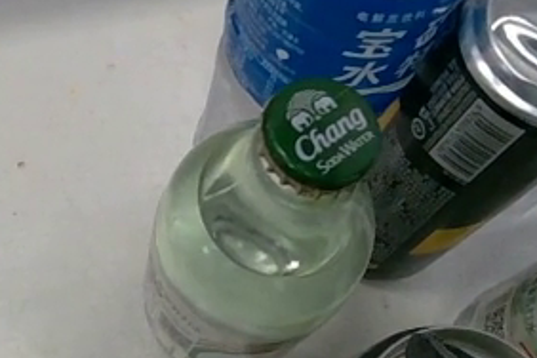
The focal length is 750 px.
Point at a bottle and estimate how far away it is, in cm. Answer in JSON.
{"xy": [263, 238], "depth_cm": 18.8}
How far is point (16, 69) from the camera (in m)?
0.341
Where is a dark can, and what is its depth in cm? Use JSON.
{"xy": [534, 77], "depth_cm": 19.8}
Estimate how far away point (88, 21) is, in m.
0.354
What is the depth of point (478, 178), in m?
0.230
